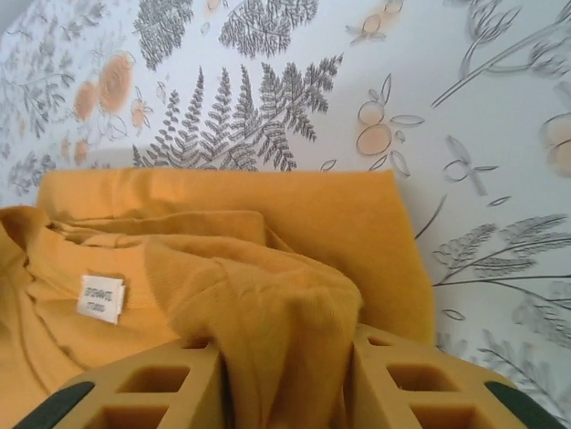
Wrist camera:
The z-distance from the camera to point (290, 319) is eight centimetres.
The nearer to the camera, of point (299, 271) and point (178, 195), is point (299, 271).
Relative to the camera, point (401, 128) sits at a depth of twelve centimetres.
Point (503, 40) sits eleven centimetres from the camera.
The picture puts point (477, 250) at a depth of eleven centimetres.
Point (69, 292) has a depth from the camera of eighteen centimetres.
